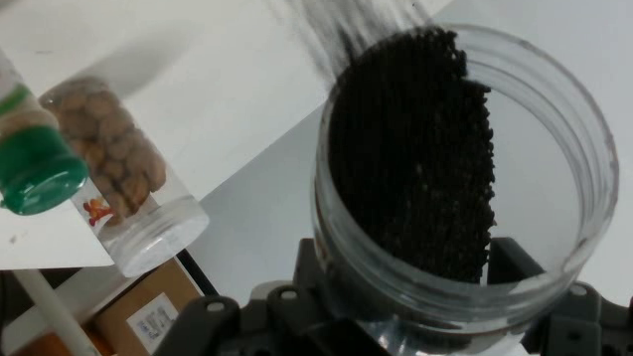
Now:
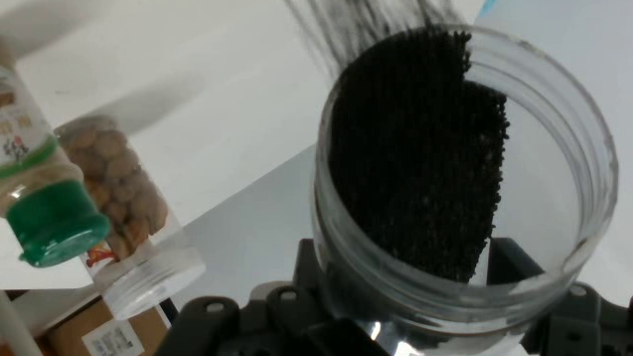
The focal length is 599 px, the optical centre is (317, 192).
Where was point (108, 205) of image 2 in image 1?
[105, 163]
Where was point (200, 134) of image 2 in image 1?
[199, 95]
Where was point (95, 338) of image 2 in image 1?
[140, 319]
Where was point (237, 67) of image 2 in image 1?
[222, 17]
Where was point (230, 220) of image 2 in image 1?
[255, 192]
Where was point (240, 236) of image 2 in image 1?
[267, 206]
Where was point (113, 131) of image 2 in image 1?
[104, 92]
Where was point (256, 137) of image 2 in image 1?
[261, 96]
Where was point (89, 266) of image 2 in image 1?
[92, 225]
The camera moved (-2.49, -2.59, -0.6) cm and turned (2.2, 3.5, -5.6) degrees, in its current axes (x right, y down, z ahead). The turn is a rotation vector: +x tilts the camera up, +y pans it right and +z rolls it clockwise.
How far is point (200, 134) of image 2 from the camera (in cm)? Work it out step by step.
Match in image 1: (199, 95)
Lens distortion: small
With the camera's turn undone = (199, 95) rotated by (-2.2, -3.5, 5.6) degrees = (170, 104)
Shift in x = 170 - 200 = -30 px
Pixels from centre = 170 - 317 = -147 px
Depth = (focal length · move right - pixels from centre · move ahead) / shift = (599 · (-2.49) - (-147) · (-0.6)) / (-30) = (-1491.51 - 88.2) / (-30) = -1579.71 / (-30) = 52.7 cm
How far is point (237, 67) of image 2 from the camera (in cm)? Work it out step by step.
Match in image 1: (222, 17)
Lens distortion: small
With the camera's turn undone = (222, 17) rotated by (-2.2, -3.5, 5.6) degrees = (202, 30)
Shift in y = 30 - 67 = -37 px
Pixels from centre = 30 - 192 = -162 px
Depth = (focal length · move down - pixels from centre · move ahead) / shift = (599 · (-2.59) - (-162) · (-0.6)) / (-37) = (-1551.41 - 97.2) / (-37) = -1648.61 / (-37) = 44.6 cm
